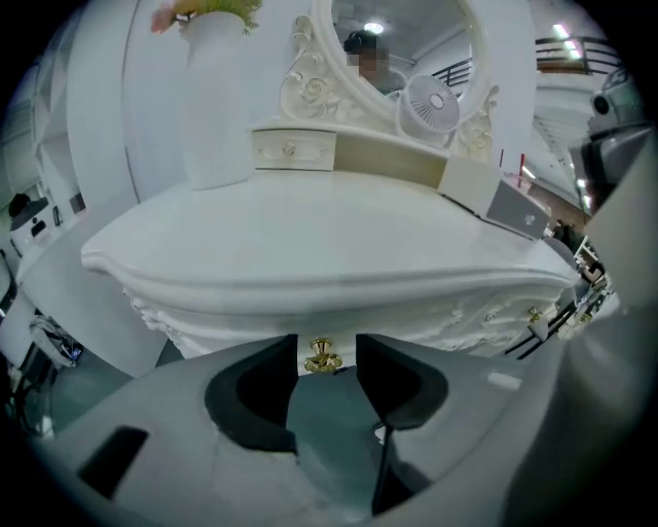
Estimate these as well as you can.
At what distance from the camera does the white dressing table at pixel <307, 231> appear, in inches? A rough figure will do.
Roughly 4 in.

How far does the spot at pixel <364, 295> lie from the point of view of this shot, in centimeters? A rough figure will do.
Roughly 7 cm.

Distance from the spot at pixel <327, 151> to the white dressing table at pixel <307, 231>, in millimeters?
Roughly 265 mm.

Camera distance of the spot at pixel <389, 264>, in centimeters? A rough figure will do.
Roughly 8 cm.

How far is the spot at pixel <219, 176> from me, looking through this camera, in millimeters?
Roughly 163 mm.

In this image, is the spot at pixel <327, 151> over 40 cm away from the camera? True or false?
False.

